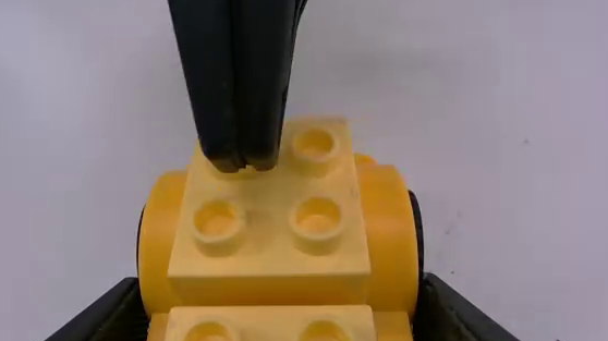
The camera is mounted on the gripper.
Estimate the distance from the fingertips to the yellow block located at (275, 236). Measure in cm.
Approx. 3 cm
